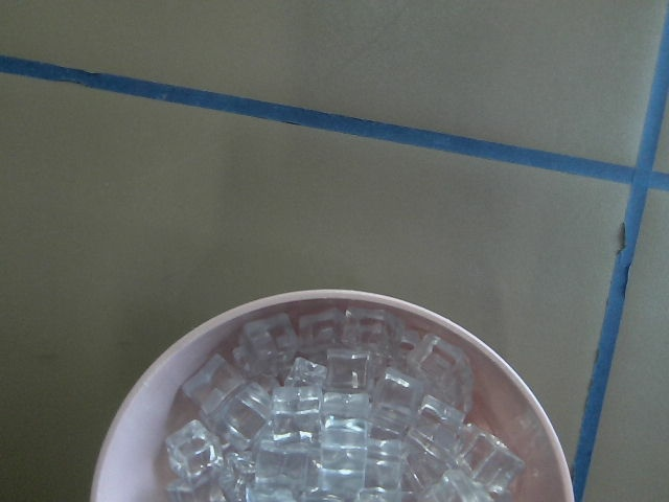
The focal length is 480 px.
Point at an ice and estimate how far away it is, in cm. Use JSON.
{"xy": [193, 447], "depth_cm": 24.7}
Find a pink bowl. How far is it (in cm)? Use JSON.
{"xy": [131, 475], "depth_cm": 22.5}
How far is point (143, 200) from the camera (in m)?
0.294
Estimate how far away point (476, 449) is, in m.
0.238
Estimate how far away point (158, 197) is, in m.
0.293
